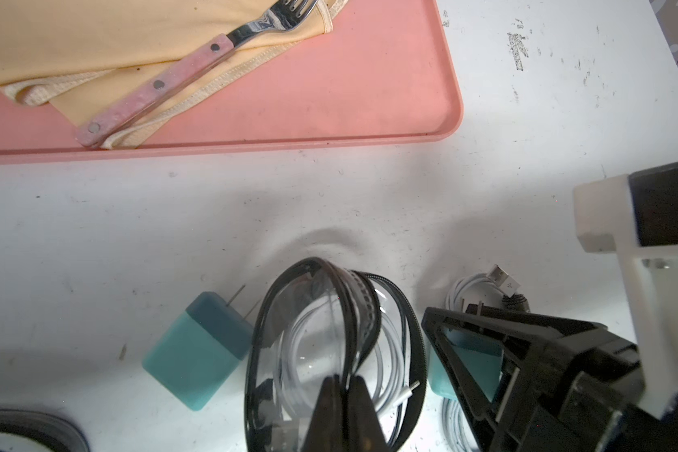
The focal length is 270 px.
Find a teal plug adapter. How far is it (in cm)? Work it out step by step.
Pixel: (198, 350)
Endpoints: (172, 325), (230, 374)
Size in pixels = √((230 − 172)² + (374 − 325)²) = 76 px
Actual size ≈ 3.9 cm
Depth = focal length × actual size / size in pixels = 270 × 3.9 / 76 = 13.9 cm
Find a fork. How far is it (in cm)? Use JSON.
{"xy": [189, 67], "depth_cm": 18.7}
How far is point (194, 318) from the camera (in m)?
0.148
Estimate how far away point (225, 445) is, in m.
0.163
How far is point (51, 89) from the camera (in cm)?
16.8
